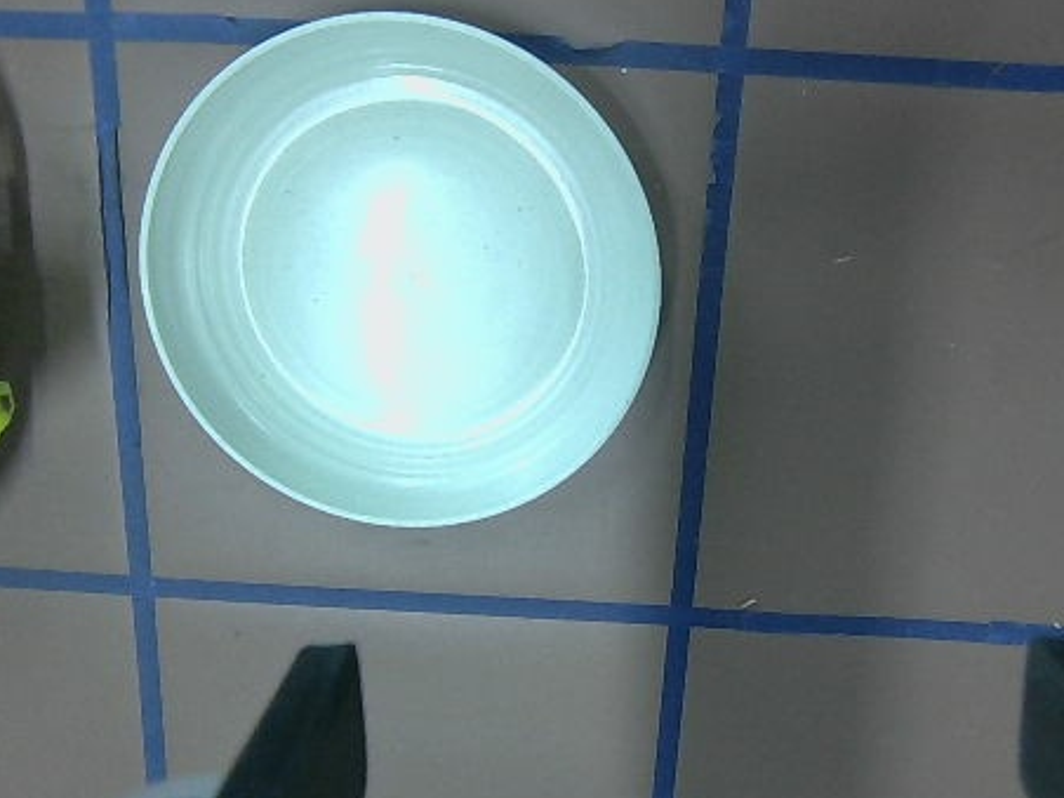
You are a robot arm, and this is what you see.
the pale mint-green plate est. width: 19.6 centimeters
distance from camera to the pale mint-green plate: 42.9 centimeters
